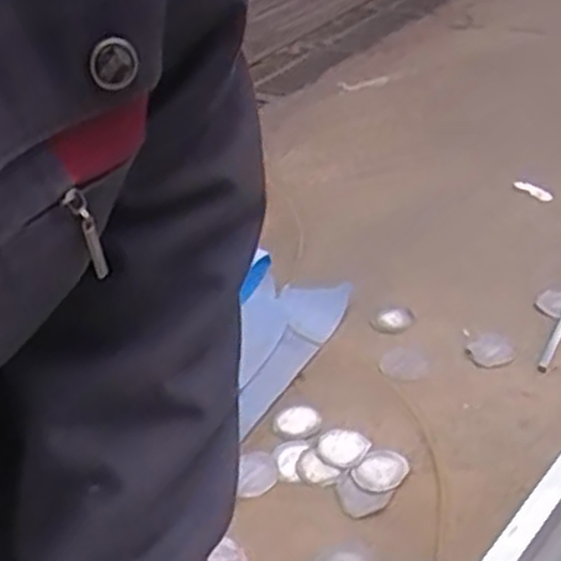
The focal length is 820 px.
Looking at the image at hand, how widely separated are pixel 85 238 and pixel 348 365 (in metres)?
1.57

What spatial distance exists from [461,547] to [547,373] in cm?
47.1

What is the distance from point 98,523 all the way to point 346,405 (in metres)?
1.37

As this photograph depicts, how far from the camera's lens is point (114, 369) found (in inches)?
14.51

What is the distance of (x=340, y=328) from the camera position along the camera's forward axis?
6.271ft

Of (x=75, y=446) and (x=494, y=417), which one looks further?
(x=494, y=417)

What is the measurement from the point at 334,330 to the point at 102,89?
65.86 inches

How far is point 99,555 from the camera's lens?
370 millimetres

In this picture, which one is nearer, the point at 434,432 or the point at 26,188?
the point at 26,188

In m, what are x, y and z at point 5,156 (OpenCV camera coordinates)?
(-0.078, -0.035, 0.233)

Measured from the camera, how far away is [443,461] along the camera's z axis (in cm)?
158.8

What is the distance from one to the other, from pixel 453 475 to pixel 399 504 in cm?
11.8

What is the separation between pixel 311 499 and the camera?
1.55m

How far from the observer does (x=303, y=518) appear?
1.52 meters

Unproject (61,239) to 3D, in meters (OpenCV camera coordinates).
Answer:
(-0.069, -0.013, 0.260)

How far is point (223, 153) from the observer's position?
370mm

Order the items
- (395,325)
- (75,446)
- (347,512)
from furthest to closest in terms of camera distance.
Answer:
1. (395,325)
2. (347,512)
3. (75,446)

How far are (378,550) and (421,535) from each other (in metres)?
0.08

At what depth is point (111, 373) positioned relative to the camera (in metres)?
0.37

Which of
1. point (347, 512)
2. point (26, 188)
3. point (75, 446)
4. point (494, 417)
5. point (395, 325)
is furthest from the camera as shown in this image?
point (395, 325)

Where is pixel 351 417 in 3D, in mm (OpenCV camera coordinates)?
(147, 281, 1684)

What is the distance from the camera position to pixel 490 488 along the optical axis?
1505 millimetres
